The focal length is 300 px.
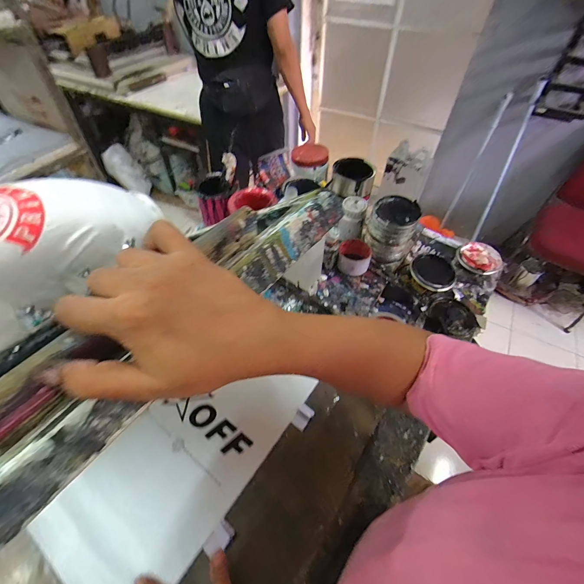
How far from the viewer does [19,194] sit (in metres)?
0.71

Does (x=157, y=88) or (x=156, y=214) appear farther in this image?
(x=157, y=88)

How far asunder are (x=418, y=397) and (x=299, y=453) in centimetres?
27.6

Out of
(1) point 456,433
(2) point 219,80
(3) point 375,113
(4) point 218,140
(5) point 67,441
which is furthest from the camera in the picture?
(3) point 375,113

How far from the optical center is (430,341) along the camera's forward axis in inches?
13.19

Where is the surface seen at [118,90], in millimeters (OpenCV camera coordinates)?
(-982, -1142, 1694)

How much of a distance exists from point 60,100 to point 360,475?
4.505ft

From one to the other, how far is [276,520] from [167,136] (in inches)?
73.56

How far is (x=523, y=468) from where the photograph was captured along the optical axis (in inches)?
8.88

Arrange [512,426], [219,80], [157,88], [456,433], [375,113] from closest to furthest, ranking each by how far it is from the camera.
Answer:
[512,426] → [456,433] → [219,80] → [157,88] → [375,113]

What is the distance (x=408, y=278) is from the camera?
0.71 meters

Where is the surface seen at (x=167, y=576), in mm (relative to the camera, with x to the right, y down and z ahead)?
(-170, 390, 409)

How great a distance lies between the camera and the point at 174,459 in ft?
1.63

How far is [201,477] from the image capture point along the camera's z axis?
0.48 m

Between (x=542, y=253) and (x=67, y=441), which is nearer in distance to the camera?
(x=67, y=441)

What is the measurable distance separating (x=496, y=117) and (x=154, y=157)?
219.6cm

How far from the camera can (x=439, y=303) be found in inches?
27.12

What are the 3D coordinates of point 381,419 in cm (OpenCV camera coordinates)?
(15.9, 22.7, 53.2)

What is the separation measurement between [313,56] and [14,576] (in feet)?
7.82

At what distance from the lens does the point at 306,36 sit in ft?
5.76

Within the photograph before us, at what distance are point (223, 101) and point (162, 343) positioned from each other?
124.5cm

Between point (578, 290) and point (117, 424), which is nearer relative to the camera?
point (117, 424)

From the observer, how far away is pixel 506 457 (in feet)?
0.79
